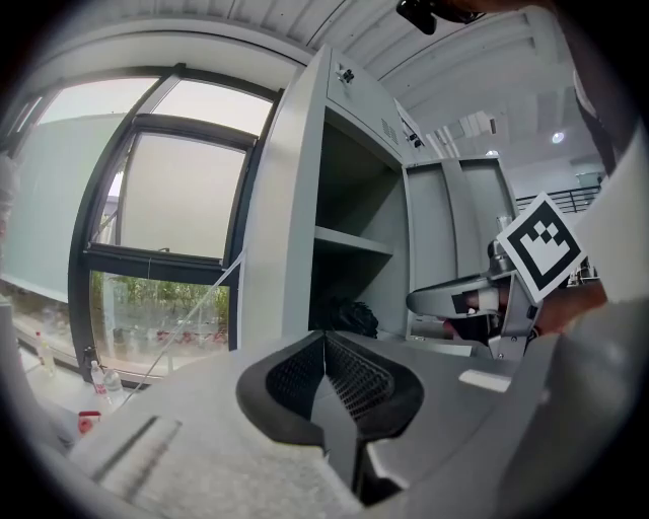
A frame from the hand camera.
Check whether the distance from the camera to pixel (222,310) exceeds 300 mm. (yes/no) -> yes
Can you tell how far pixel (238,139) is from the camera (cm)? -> 74.5
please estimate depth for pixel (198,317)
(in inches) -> 28.6
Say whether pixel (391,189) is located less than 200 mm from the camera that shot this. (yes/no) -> no
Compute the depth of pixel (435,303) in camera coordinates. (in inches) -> 5.3
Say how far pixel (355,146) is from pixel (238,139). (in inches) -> 35.4
